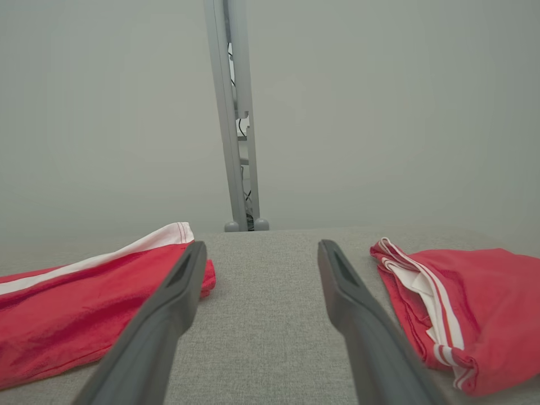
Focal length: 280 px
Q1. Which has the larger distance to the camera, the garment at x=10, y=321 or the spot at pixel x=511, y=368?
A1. the garment at x=10, y=321

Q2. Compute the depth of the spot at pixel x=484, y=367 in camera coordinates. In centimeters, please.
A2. 15.8 centimeters

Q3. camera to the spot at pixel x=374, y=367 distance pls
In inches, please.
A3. 2.4 inches

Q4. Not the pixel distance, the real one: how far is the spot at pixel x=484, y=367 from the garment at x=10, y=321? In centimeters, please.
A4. 34.9 centimeters

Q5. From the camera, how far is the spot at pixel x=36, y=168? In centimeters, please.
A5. 62.6 centimeters

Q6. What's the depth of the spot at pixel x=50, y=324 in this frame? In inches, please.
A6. 8.0 inches

